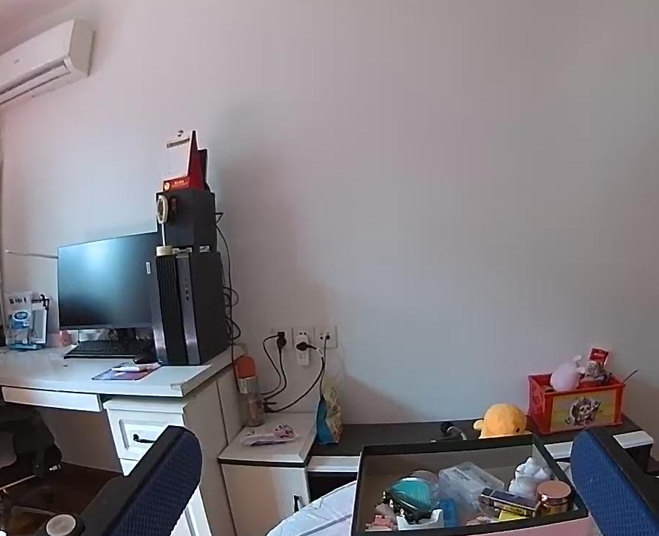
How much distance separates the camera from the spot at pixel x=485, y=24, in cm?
158.9 centimetres

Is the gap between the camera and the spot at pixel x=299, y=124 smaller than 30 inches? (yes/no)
no

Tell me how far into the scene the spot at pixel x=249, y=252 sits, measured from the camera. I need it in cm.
174.0 centimetres

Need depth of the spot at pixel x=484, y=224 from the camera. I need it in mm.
1604 millimetres

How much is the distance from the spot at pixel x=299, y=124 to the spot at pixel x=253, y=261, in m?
0.567 metres

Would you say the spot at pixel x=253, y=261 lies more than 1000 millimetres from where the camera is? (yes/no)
yes

